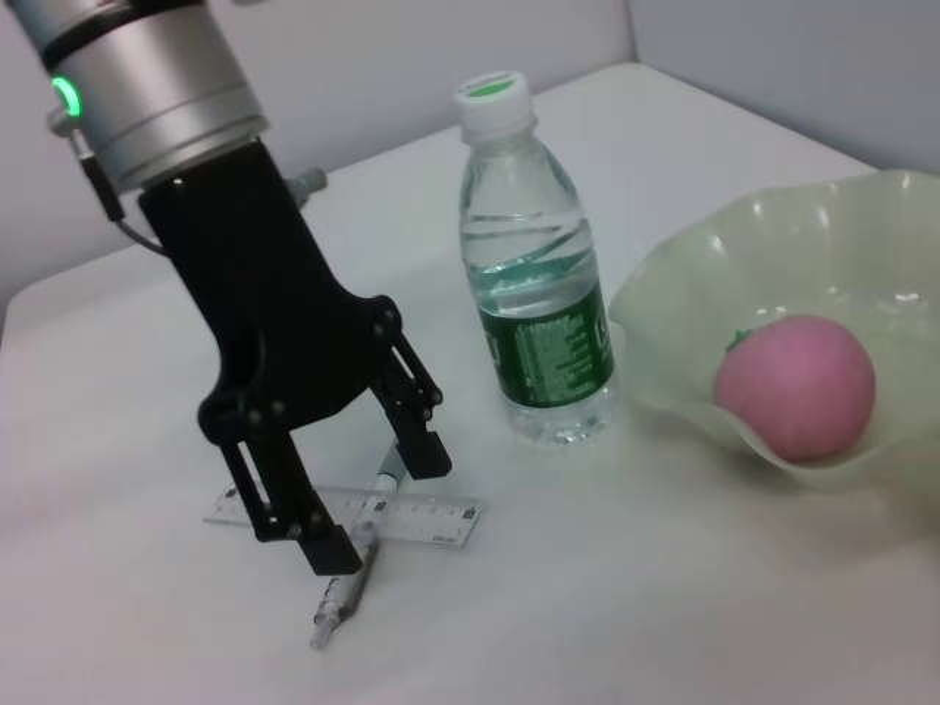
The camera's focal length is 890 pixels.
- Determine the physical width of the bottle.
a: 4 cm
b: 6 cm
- b
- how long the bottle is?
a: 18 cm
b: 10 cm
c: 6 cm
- a
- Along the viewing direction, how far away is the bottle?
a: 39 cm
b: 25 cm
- a
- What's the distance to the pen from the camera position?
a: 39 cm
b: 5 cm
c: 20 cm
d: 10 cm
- a
